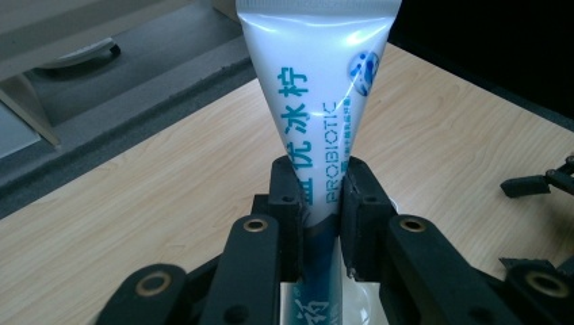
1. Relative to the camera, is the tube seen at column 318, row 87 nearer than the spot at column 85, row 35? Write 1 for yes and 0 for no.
1
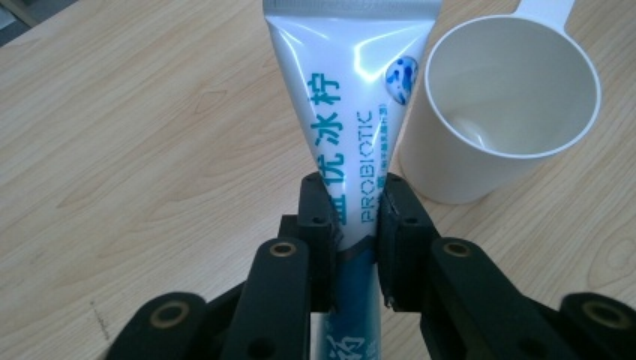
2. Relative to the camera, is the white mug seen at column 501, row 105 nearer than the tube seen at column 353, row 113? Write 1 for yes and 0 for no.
0
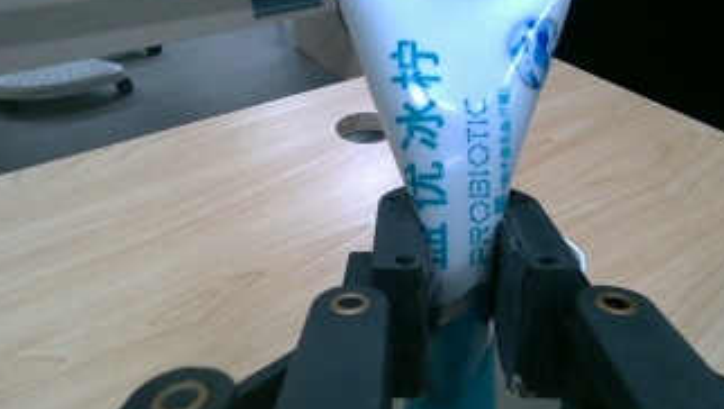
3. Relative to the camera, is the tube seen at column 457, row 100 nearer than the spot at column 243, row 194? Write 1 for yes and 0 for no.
1
